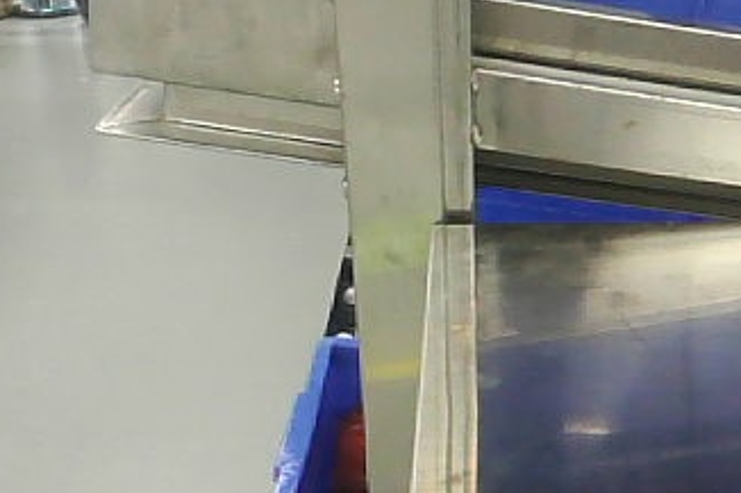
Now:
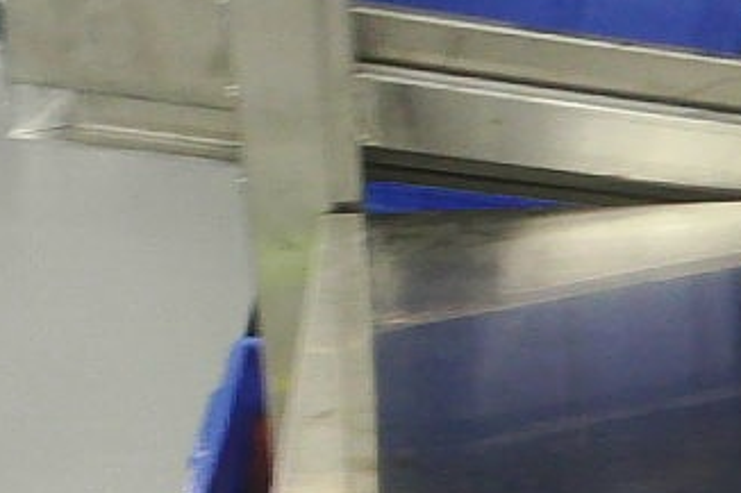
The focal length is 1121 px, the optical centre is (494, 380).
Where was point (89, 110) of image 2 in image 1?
[179, 103]
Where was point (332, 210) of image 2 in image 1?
[444, 219]
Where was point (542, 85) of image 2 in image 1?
[677, 83]
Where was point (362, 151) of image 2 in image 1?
[477, 154]
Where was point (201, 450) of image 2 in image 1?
[286, 461]
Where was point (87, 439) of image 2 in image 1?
[161, 426]
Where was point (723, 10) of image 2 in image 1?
out of view
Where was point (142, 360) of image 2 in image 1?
[216, 345]
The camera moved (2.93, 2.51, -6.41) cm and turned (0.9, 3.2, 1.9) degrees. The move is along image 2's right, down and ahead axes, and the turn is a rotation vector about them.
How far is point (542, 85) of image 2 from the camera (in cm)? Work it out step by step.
In image 1: (677, 83)
Lens distortion: small
Without the rotation = (677, 83) rotated by (-0.9, -3.2, -1.9) degrees = (603, 99)
Disparity in x = 603 - 542 = 61 px
Pixels from centre = 603 - 494 = 109 px
Depth = (focal length · move right - pixels from centre · move ahead) / disparity = (1121 · 2.93 - 109 · (-6.41)) / 61 = (3284.53 - (-698.69)) / 61 = 3983.22 / 61 = 65.3 cm
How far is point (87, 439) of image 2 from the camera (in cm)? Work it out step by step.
In image 1: (161, 426)
Lens distortion: small
Without the rotation = (161, 426) rotated by (-0.9, -3.2, -1.9) degrees = (93, 457)
Disparity in y = 457 - 439 = 18 px
Pixels from centre = 457 - 380 = 77 px
Depth = (focal length · move down - pixels from centre · move ahead) / disparity = (1121 · 2.51 - 77 · (-6.41)) / 18 = (2813.71 - (-493.57)) / 18 = 3307.28 / 18 = 183.7 cm
